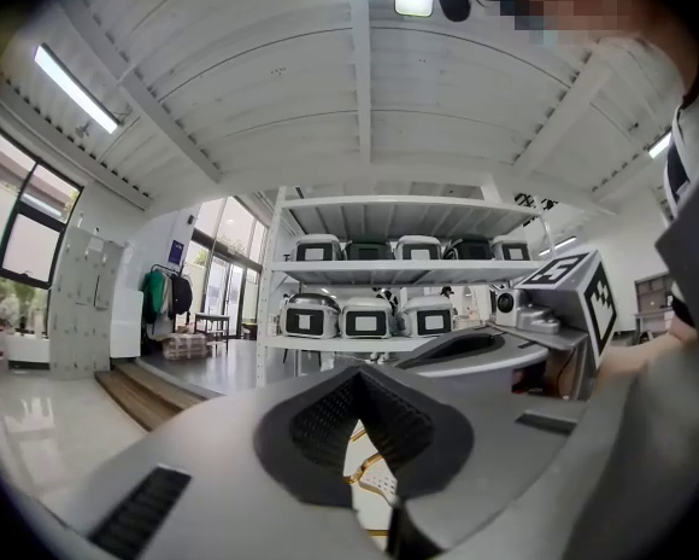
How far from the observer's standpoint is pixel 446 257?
1.207m

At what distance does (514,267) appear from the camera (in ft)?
2.910

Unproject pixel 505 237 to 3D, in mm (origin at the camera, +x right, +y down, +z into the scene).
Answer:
(1113, -303, 1044)

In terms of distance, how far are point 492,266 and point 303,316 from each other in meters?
1.141

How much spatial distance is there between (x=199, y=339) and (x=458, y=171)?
426.9cm

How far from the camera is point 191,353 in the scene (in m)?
2.161

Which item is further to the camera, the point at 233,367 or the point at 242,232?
the point at 242,232

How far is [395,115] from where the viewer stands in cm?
129.3

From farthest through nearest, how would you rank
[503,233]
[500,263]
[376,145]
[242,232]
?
[242,232], [376,145], [503,233], [500,263]

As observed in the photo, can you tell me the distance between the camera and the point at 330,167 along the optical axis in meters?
1.807

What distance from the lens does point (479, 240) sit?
3.478ft

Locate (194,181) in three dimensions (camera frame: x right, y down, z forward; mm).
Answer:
(-2116, -1336, 1856)

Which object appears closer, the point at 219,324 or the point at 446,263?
the point at 446,263

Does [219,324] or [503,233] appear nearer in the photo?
[503,233]

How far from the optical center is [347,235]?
5.327ft

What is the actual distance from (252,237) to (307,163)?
14.535 feet

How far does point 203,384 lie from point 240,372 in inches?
24.28

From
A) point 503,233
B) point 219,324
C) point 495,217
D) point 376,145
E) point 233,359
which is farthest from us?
point 219,324

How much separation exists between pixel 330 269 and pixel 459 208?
97.1cm

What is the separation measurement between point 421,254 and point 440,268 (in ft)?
0.734

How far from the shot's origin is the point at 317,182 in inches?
72.71

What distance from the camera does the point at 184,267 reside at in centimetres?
297.2

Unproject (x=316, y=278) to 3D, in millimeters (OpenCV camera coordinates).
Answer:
(-236, -13, 1283)
